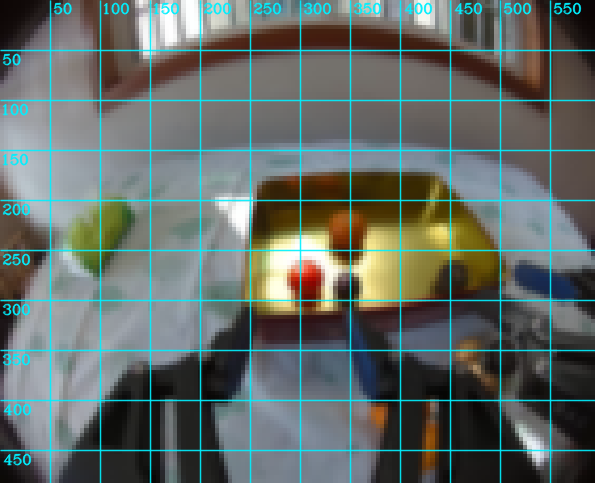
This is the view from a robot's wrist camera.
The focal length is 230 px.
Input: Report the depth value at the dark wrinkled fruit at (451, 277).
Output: Around 18.2 centimetres.
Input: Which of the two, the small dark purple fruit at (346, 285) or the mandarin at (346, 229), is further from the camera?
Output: The mandarin.
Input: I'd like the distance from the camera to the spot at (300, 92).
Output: Around 46.9 centimetres.
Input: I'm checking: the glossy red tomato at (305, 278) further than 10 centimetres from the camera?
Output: Yep.
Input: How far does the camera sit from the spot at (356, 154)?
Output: Around 40.3 centimetres.
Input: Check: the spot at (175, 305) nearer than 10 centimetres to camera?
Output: Nope.
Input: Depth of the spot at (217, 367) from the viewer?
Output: Around 6.9 centimetres.
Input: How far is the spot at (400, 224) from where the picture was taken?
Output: Around 26.6 centimetres.
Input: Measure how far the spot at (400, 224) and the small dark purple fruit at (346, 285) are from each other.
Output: Around 13.3 centimetres.
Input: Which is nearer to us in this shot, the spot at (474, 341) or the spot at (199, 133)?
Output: The spot at (474, 341).
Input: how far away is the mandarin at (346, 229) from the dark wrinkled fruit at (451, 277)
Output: Around 11.7 centimetres.
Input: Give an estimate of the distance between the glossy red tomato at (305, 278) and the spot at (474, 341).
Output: Around 15.9 centimetres.
